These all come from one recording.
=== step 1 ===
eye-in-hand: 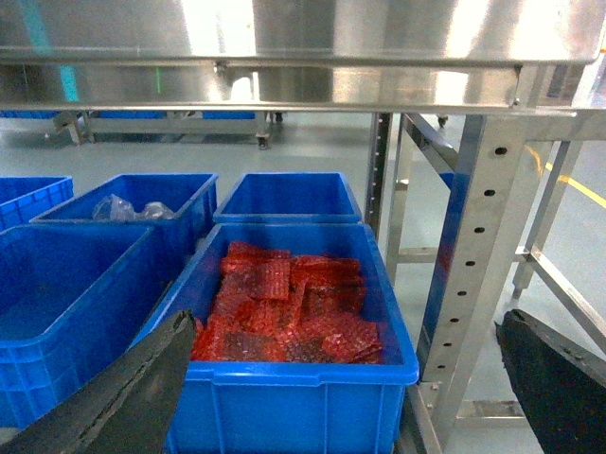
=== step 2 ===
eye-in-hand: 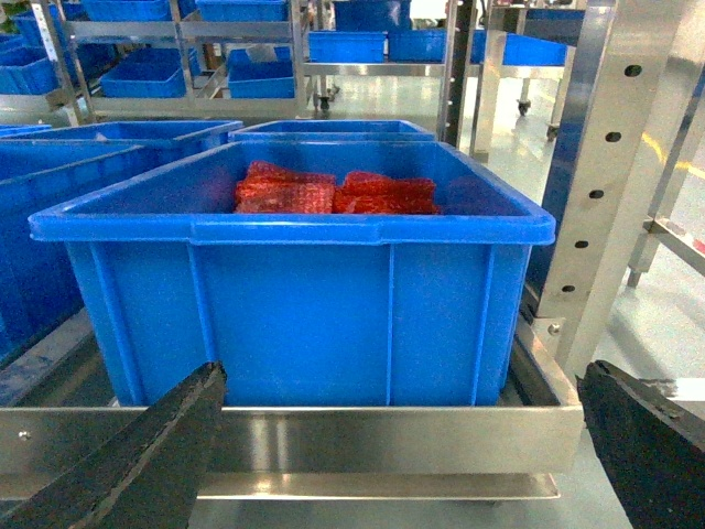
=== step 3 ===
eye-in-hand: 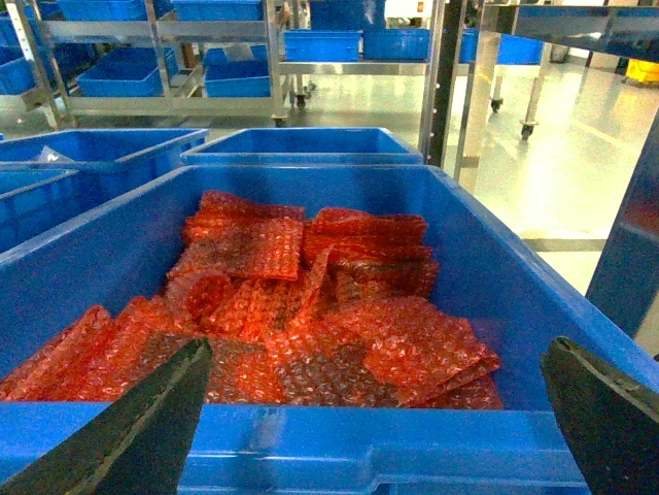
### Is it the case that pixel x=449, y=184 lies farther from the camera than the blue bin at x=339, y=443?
yes

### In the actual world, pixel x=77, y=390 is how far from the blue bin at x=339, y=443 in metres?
0.174 m

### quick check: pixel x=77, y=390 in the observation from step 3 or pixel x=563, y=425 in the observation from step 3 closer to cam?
pixel x=563, y=425 in the observation from step 3

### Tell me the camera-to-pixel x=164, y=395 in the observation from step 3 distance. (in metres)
0.077 m

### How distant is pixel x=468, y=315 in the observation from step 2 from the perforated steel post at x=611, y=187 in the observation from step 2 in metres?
0.183 m

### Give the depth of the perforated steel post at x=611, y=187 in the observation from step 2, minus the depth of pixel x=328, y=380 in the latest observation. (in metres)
0.109 m

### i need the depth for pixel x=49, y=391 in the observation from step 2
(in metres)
0.384 m

